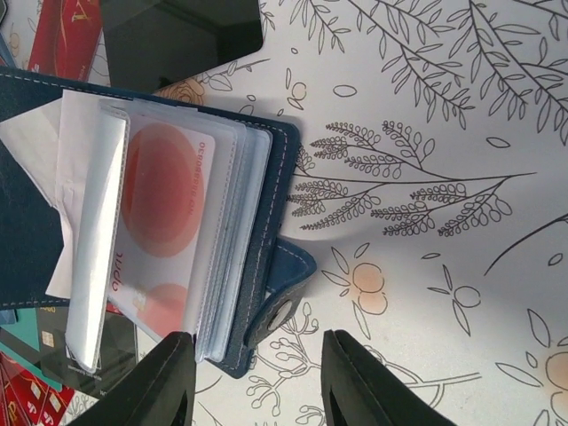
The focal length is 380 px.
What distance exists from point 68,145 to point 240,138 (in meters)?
0.063

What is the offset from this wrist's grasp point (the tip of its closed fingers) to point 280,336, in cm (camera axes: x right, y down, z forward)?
(0.4, 1.3, 5.1)

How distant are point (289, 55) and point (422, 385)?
11.7cm

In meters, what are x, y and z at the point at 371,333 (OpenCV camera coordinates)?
(0.029, 0.040, 0.129)

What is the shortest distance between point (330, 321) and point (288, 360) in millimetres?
25

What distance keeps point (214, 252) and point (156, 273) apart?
0.100 feet

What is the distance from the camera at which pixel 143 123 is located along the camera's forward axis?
0.457ft

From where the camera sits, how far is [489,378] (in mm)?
113

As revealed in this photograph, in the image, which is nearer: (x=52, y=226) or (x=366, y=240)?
(x=366, y=240)

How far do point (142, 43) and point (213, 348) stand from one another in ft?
0.445

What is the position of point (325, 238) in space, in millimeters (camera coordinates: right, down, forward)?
(14, 9, 133)

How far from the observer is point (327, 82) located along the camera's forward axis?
0.419ft

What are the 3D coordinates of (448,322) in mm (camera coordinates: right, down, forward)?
(49, 33, 117)

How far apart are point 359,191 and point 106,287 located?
92 millimetres

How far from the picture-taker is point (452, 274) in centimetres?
11.6

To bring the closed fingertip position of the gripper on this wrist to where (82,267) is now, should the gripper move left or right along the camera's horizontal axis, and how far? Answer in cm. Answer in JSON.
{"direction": "left", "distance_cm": 6.7}

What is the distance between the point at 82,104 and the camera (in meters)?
0.129

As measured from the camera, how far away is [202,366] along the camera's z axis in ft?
0.547

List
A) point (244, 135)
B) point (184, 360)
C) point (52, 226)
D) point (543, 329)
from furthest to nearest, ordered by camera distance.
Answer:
point (52, 226), point (244, 135), point (543, 329), point (184, 360)

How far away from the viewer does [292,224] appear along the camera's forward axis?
0.139 meters

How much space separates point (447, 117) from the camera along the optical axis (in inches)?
4.42

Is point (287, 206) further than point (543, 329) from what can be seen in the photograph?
Yes

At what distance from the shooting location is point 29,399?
246mm

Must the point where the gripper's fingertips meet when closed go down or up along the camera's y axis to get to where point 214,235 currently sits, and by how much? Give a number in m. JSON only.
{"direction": "up", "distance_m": 0.027}

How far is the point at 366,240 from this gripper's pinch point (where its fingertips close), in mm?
52

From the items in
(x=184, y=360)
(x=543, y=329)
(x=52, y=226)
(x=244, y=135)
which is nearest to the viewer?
(x=184, y=360)
